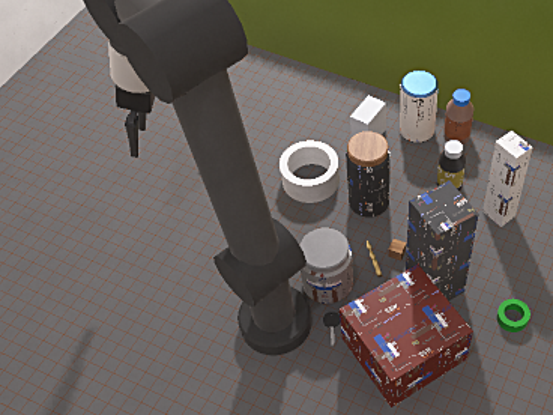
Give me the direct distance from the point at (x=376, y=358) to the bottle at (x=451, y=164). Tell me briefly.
About 0.392 metres.
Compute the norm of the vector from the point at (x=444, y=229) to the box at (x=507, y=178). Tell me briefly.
Estimated: 0.220 metres.
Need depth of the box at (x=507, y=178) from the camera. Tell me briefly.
The depth is 1.140 metres.
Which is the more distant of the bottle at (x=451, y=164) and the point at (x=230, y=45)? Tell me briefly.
My answer is the bottle at (x=451, y=164).
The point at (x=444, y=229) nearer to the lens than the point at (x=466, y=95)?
Yep.
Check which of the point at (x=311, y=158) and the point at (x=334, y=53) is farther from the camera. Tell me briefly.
The point at (x=334, y=53) is the more distant one.
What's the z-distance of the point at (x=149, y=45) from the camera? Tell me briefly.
Estimated at 0.718 metres.
